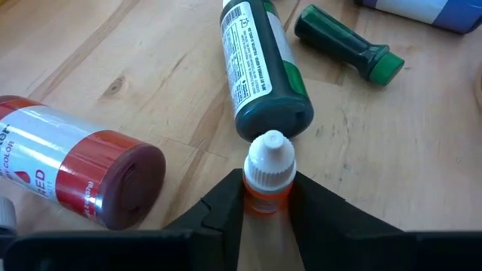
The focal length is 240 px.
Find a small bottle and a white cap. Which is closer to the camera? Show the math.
Small bottle: pixel (320, 30), depth ≈ 14.1 cm
White cap: pixel (269, 162), depth ≈ 7.3 cm
Compare the depths: 7.3 < 14.1
Closer: white cap
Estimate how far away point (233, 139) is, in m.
0.123
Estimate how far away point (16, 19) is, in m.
0.182
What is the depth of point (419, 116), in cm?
12.5
